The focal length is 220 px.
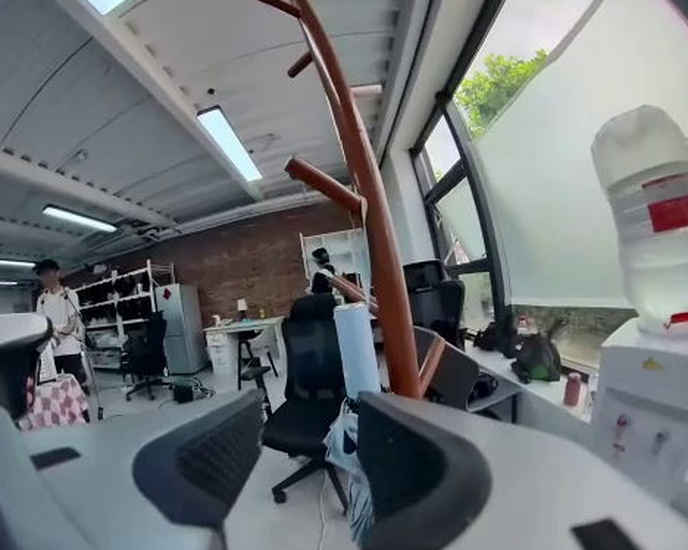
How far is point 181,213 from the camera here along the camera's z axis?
347.2cm

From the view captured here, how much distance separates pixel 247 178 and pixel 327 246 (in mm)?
1539

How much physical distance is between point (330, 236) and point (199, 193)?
227.2cm

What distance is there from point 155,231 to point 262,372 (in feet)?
13.231

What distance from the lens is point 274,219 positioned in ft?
12.127

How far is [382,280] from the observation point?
0.226 meters

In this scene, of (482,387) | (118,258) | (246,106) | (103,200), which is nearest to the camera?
(482,387)

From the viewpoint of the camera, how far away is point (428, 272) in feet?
4.583

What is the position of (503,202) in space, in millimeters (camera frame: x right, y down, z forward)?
(1228, -550, 1528)

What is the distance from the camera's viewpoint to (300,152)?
277.6cm

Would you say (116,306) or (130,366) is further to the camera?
(116,306)

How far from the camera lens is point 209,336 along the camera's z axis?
303.2 cm

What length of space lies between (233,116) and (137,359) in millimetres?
3504

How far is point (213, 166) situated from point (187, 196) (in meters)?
0.908

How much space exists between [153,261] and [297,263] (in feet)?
10.130

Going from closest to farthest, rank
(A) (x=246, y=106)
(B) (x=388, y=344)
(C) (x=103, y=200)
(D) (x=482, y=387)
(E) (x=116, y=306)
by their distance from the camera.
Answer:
(B) (x=388, y=344) < (D) (x=482, y=387) < (A) (x=246, y=106) < (C) (x=103, y=200) < (E) (x=116, y=306)

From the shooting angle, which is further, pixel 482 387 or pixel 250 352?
pixel 250 352

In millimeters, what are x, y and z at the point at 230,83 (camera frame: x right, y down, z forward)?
(-904, -1677, 1413)

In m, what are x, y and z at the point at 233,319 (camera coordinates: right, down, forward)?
(-1.934, 0.795, 3.541)

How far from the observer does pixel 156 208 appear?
2.979 meters

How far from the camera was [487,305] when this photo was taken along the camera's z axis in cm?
199.3

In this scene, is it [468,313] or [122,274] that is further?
[122,274]

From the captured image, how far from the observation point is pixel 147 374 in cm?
224.3
